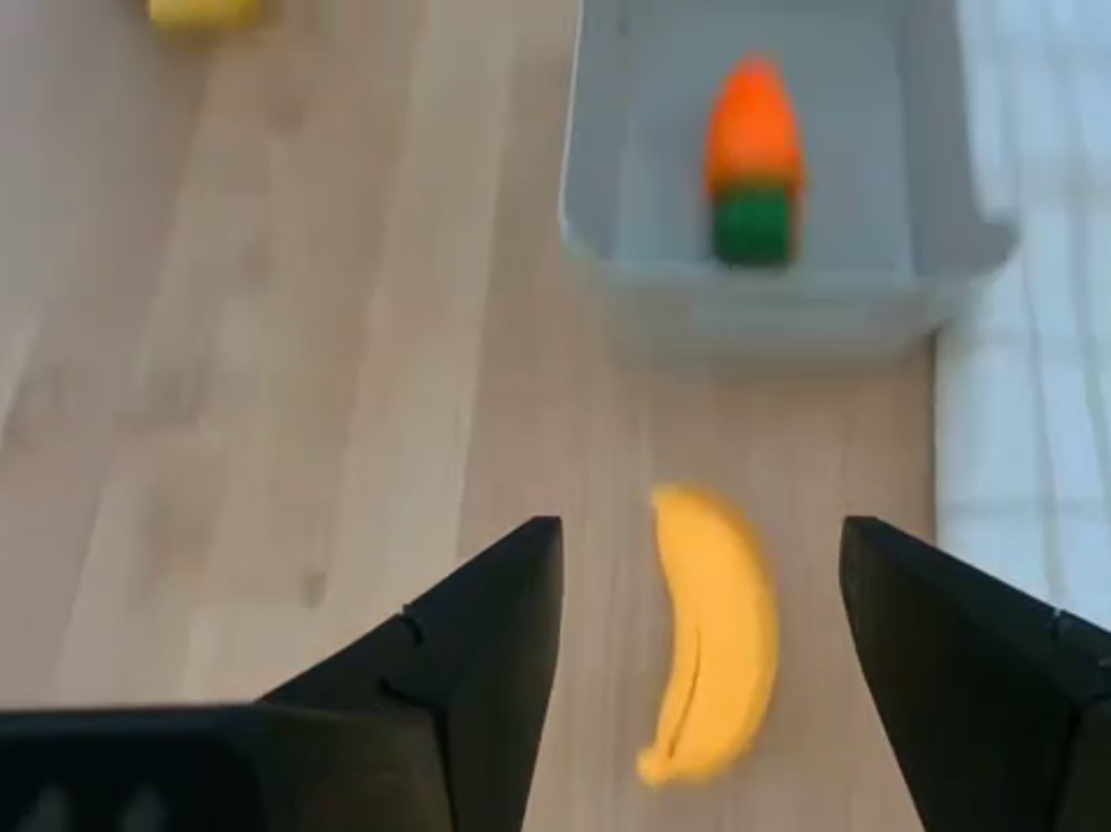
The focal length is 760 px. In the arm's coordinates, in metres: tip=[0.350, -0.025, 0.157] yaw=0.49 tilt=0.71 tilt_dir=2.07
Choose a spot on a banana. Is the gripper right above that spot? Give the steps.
Banana: pixel (724, 642)
Where the gripper would land: (680, 638)
Error right in the picture ≈ 0.014 m
Error up in the picture ≈ -0.002 m
Picture right, in the arm's axes = (cos(yaw), sin(yaw)) = (cos(0.49), sin(0.49)) = (0.882, 0.471)
Picture up, in the arm's axes = (-sin(yaw), cos(yaw)) = (-0.471, 0.882)
Move = error right × picture right + error up × picture up = 0.014 × (0.882, 0.471) + (-0.002) × (-0.471, 0.882) = (0.013, 0.005) m
Target = tip + move = (0.350, -0.025) + (0.013, 0.005) = (0.363, -0.020) m
Distance to move = √(0.013² + 0.005²) = 0.014 m
Lined up (within 0.02 m)? 0.014 < 0.02, so yes
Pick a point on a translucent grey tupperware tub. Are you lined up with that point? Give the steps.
Translucent grey tupperware tub: pixel (900, 245)
Where the gripper would land: (680, 638)
Error right in the picture ≈ 0.094 m
Error up in the picture ≈ 0.155 m
Picture right, in the arm's axes = (cos(yaw), sin(yaw)) = (cos(0.49), sin(0.49)) = (0.882, 0.471)
Picture up, in the arm's axes = (-sin(yaw), cos(yaw)) = (-0.471, 0.882)
Move = error right × picture right + error up × picture up = 0.094 × (0.882, 0.471) + 0.155 × (-0.471, 0.882) = (0.010, 0.181) m
Target = tip + move = (0.350, -0.025) + (0.010, 0.181) = (0.360, 0.156) m
Distance to move = √(0.010² + 0.181²) = 0.181 m
Lined up (within 0.02 m)? 0.181 ≥ 0.02, so no
